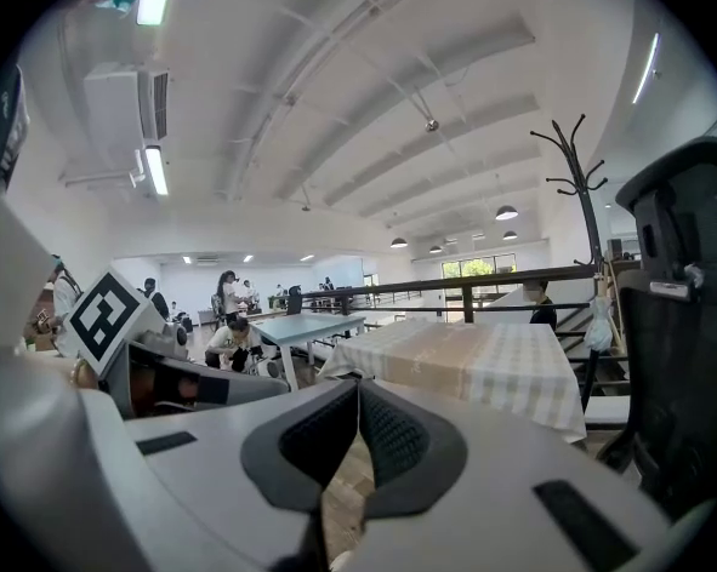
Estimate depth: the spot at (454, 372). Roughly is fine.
52 cm
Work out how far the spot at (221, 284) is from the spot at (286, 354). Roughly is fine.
205 cm
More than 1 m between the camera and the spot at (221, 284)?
Yep
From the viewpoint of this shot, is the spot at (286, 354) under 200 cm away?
Yep
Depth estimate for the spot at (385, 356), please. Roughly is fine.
72 cm
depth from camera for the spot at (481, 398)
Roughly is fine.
45 cm
